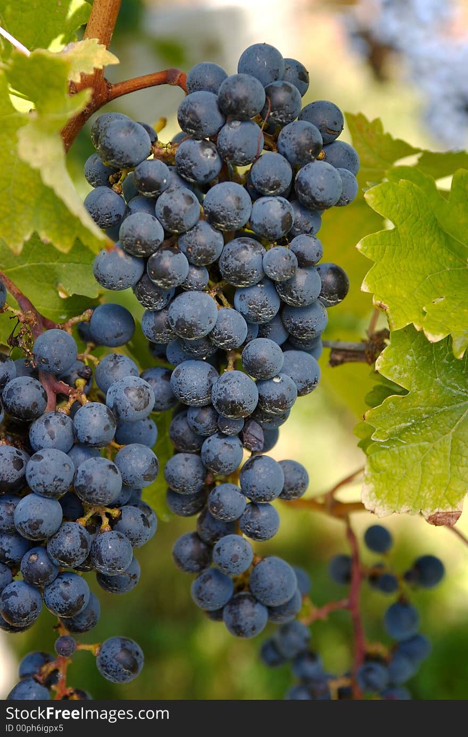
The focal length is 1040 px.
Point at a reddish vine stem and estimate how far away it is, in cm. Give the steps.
Location: (355, 608)
Edges: (348, 520), (358, 698)
Size in pixels = √((358 - 348)² + (698 - 520)²) = 178 px
Real size ≈ 7.3 cm
Distance from the camera = focal length × real size / size in pixels = 1040 × 7.3 / 178 = 42.7 cm
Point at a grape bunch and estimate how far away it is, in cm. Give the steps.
Location: (226, 300)
Edges: (222, 70), (240, 636)
Size in pixels = √((240 - 222)² + (636 - 70)²) = 566 px
Real size ≈ 16.5 cm
Distance from the camera = focal length × real size / size in pixels = 1040 × 16.5 / 566 = 30.3 cm
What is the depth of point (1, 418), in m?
0.296
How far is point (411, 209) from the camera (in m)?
0.324
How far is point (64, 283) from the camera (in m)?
0.331
